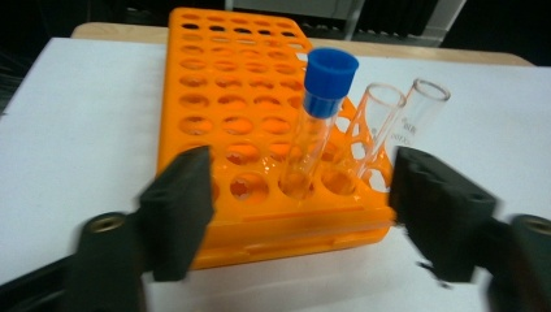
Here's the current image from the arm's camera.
**in the picture how much farther away pixel column 442, row 156 is than pixel column 330, row 248
(Unit: cm) A rough figure will do. Answer in a sentence.**
My estimate is 10 cm.

**What depth does the camera see pixel column 343, row 287 at, in cm? A rough figure will do. Tell me briefly.**
15 cm.

**Which sits closer to the camera, pixel column 422, row 155 or pixel column 257, row 133, in this frame? Tell me briefly.**
Pixel column 422, row 155, it seems.

**how far apart pixel column 343, row 287 and pixel column 330, row 248
(Unit: cm) A rough figure will do. Tell me briefly.**
roughly 2 cm

**Now find how far pixel column 312, row 53 is from pixel column 442, row 156. (Unit: cm) A rough figure will do. Tell me briefly.**
Just about 22 cm.

